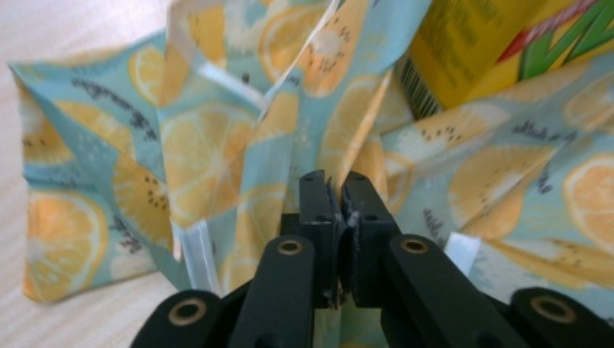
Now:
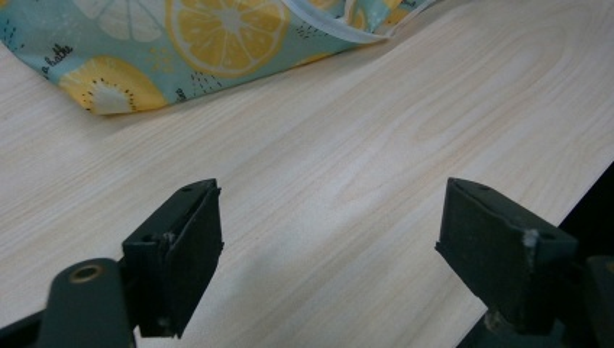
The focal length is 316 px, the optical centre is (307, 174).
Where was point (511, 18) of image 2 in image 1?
out of view
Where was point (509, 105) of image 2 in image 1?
out of view
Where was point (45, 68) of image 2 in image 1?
out of view
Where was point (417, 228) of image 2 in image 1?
out of view
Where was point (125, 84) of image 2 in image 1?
out of view
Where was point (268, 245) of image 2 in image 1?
out of view
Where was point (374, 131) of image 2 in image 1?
out of view
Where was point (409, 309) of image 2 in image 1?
out of view
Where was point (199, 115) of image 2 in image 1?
out of view
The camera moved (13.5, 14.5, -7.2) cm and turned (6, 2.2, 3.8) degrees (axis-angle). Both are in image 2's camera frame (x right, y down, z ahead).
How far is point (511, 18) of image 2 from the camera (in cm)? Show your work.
Same point in image 1: out of view, so can't triangulate
Estimated depth: about 19.3 cm
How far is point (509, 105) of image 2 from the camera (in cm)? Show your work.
Same point in image 1: out of view, so can't triangulate
Estimated depth: about 16.1 cm
